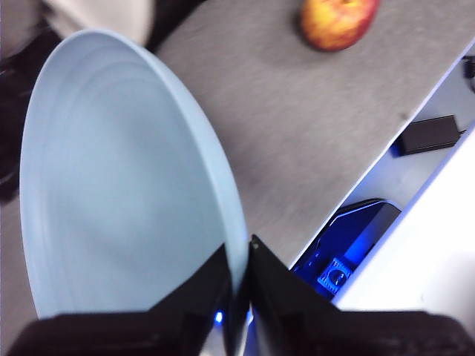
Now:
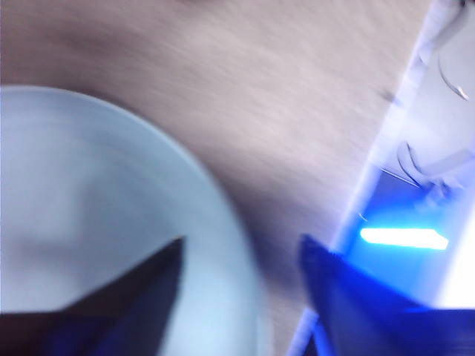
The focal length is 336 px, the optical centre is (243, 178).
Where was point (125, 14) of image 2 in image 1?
[282, 50]
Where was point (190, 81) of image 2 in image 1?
[307, 85]
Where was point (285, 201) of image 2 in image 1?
[341, 149]
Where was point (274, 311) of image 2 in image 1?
[324, 198]
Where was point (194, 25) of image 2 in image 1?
[315, 61]
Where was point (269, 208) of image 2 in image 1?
[332, 151]
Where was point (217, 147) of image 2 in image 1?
[313, 118]
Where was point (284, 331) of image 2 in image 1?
[328, 209]
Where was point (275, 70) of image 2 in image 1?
[349, 89]
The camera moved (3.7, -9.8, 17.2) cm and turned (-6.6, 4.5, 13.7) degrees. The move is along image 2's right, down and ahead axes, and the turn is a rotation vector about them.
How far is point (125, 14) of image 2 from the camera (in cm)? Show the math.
Match in image 1: (282, 50)
Lens distortion: small
Without the rotation = (282, 50) rotated by (6.6, -4.5, -13.7) degrees = (219, 1)
Shift in x = 219 - 125 = 94 px
Pixels from centre = 219 - 243 = -24 px
Depth = (focal length × move right - pixels from centre × move ahead) / shift = (336 × 3.7 - (-24) × 17.2) / 94 = (1243.2 - (-412.8)) / 94 = 1656 / 94 = 17.6 cm
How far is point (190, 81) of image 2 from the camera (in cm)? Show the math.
Match in image 1: (307, 85)
Lens distortion: small
Without the rotation = (307, 85) rotated by (6.6, -4.5, -13.7) degrees = (253, 33)
Shift in x = 253 - 190 = 63 px
Pixels from centre = 253 - 243 = 10 px
Depth = (focal length × move right - pixels from centre × move ahead) / shift = (336 × 3.7 - 10 × 17.2) / 63 = (1243.2 - 172) / 63 = 1071.2 / 63 = 17.0 cm
